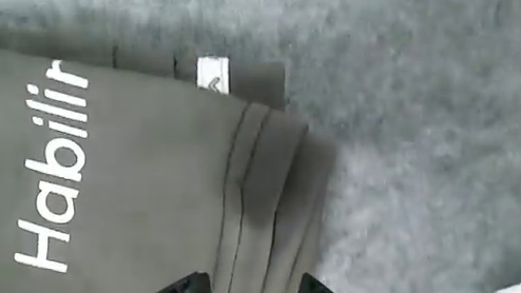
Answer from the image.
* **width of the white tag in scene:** 12 mm
